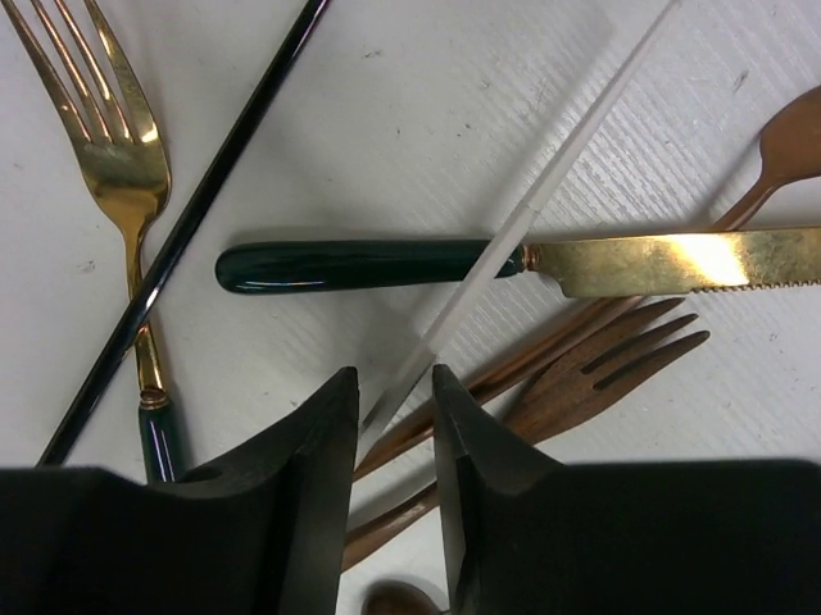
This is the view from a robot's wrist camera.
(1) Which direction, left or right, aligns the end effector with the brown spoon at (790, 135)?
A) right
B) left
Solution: A)
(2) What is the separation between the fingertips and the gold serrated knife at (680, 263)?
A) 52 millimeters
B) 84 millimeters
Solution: B)
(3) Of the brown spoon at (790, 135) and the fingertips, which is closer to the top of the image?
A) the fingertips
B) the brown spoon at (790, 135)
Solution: B)
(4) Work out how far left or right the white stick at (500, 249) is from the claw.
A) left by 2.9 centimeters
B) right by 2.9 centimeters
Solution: B)
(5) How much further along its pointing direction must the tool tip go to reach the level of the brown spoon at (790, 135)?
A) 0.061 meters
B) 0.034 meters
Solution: B)
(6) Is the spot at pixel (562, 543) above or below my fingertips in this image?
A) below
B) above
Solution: A)
